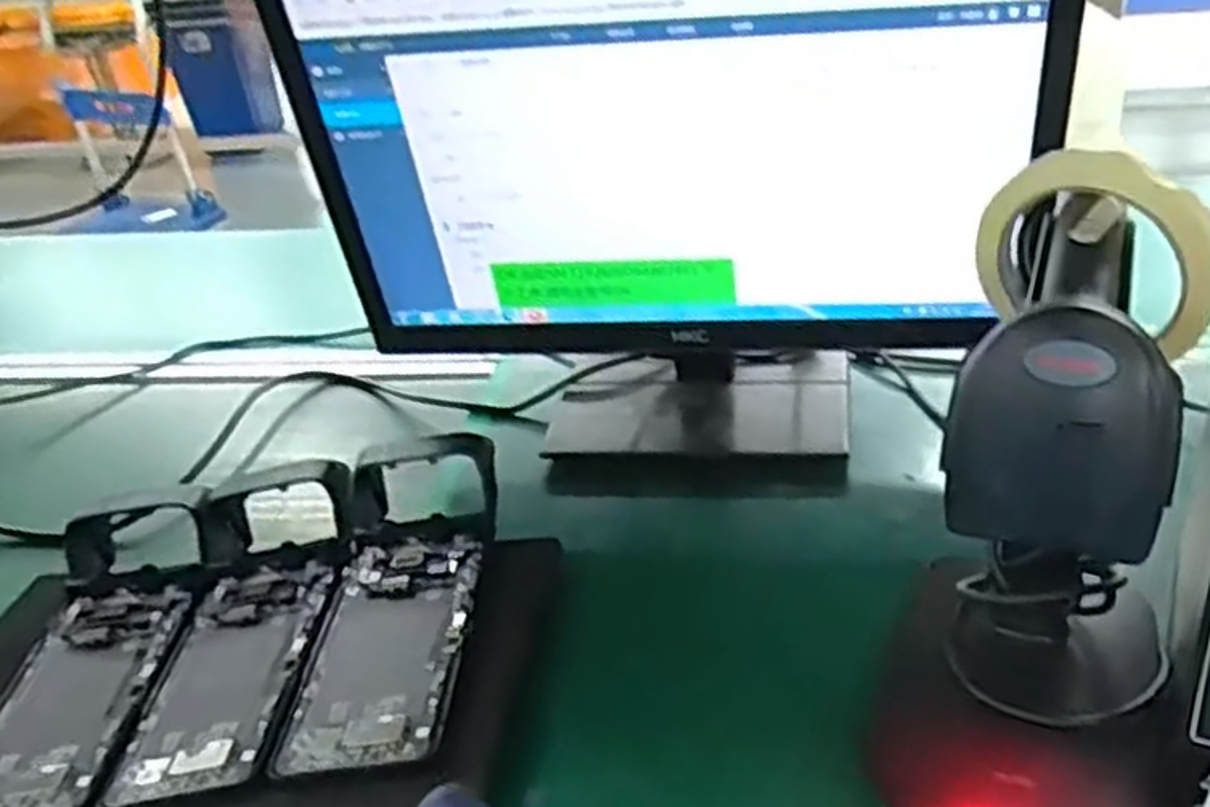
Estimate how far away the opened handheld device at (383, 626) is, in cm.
54.9
